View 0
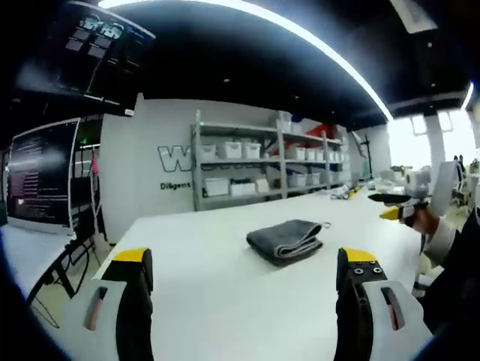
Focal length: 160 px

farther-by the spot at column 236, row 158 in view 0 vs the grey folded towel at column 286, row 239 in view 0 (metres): 2.04
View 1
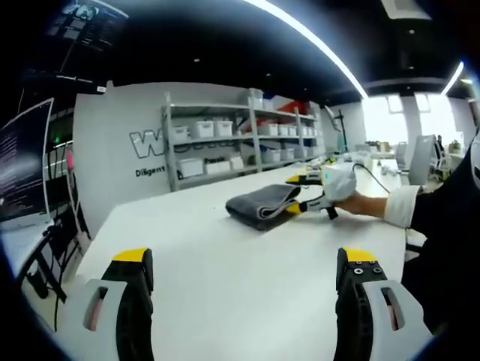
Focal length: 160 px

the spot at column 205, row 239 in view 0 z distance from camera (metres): 0.57
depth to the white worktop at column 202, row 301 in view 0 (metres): 0.23
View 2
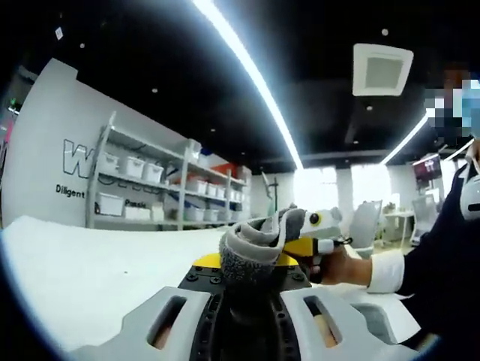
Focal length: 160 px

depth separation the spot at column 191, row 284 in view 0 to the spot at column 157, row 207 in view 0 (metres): 2.19
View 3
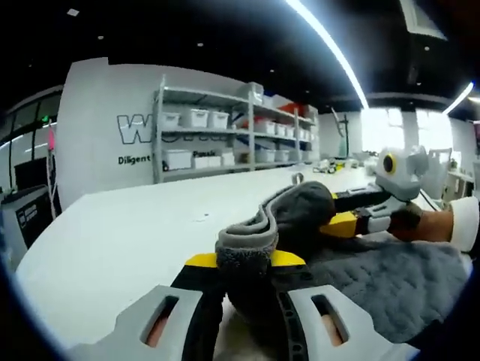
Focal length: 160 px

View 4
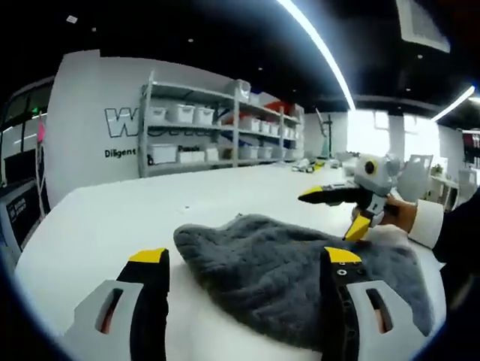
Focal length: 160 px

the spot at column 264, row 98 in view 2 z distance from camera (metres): 2.15
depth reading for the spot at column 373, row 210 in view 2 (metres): 0.90
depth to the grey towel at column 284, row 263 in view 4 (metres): 0.16
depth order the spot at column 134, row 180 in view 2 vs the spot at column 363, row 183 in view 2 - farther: spot at column 363, row 183 in view 2
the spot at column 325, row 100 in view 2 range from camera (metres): 2.22
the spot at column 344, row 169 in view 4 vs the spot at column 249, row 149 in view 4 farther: spot at column 249, row 149 in view 4
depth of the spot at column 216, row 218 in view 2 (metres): 3.43
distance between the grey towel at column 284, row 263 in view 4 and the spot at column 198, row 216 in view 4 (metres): 0.25
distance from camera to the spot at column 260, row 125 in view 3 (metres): 3.01
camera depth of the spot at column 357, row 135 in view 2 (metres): 3.11
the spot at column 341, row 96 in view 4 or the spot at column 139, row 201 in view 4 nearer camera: spot at column 139, row 201 in view 4
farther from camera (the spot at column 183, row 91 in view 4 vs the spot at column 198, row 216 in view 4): spot at column 183, row 91 in view 4
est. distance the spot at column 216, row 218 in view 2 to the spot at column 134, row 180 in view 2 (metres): 2.05
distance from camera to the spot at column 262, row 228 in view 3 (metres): 0.09
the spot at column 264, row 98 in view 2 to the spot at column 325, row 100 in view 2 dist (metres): 1.11
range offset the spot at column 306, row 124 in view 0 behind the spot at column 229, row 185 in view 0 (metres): 1.19
